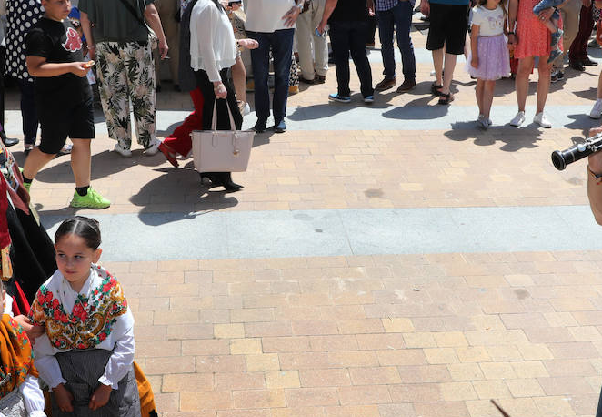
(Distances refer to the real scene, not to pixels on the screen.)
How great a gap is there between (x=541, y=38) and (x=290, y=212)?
3.45 metres

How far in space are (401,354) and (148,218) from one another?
265 cm

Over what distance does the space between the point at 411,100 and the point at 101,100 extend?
368 cm

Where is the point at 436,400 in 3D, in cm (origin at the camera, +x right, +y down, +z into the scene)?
(70, 100, 480)

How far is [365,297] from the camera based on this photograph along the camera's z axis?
5877 millimetres

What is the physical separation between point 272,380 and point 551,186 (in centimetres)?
387

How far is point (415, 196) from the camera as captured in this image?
24.9 ft

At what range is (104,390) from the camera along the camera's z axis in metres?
3.74

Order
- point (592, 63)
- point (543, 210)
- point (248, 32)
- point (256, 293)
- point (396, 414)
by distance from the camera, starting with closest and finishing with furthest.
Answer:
point (396, 414) < point (256, 293) < point (543, 210) < point (248, 32) < point (592, 63)

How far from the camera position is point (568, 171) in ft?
27.0

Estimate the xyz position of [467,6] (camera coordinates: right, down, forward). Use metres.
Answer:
(1.78, -2.16, 9.82)

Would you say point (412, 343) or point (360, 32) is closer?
point (412, 343)

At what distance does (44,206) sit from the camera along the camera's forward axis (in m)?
7.21

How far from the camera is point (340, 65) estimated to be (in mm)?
9953

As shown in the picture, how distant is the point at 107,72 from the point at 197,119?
3.32 feet

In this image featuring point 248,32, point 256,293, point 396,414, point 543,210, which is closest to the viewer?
point 396,414

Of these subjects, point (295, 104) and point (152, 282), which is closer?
point (152, 282)

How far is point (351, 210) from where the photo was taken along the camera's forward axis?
23.8 feet

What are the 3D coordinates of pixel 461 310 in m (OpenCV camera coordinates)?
(1.00, 0.64, 5.74)

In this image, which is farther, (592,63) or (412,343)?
(592,63)

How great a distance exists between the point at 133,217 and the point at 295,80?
164 inches

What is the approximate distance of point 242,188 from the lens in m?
7.65

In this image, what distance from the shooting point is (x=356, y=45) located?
387 inches
